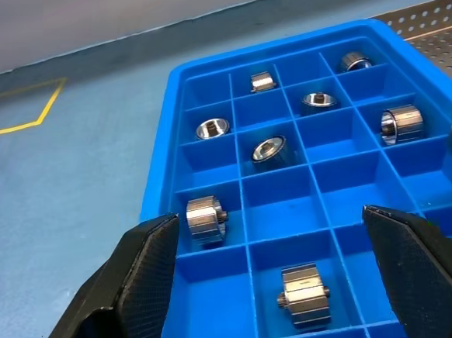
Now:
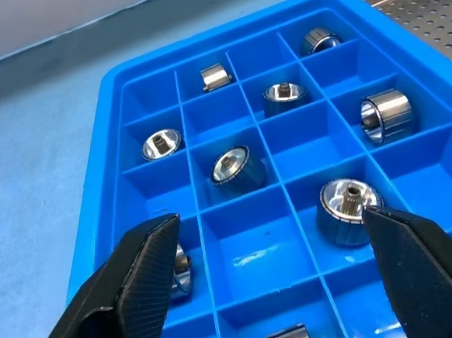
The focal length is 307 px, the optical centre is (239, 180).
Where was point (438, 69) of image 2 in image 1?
[447, 91]
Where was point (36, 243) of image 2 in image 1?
[99, 194]
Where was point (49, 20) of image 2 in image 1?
[120, 23]
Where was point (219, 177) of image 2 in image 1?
[258, 157]
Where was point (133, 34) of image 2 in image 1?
[192, 42]
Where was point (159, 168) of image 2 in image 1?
[210, 146]
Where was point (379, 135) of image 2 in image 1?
[393, 140]
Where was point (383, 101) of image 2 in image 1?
[400, 112]
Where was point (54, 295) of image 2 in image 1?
[113, 234]
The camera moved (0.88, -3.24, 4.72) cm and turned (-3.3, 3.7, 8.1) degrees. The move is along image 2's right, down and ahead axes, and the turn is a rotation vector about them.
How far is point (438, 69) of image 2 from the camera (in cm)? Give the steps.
In image 1: (447, 91)
Lens distortion: too large to triangulate
Depth by eye ~ 18.0 cm
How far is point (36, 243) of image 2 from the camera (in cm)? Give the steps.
In image 1: (99, 194)
Lens distortion: small
Corrected for the turn = (99, 194) rotated by (3.3, -3.7, -8.1) degrees = (77, 198)
Parallax in y = 198 - 243 = -45 px
Pixels from centre = 198 - 180 = 18 px
Depth = (focal length * move down - pixels from centre * move ahead) / parallax = (307 * (-3.24) - 18 * 4.72) / (-45) = (-994.68 - 84.96) / (-45) = -1079.64 / (-45) = 24.0 cm
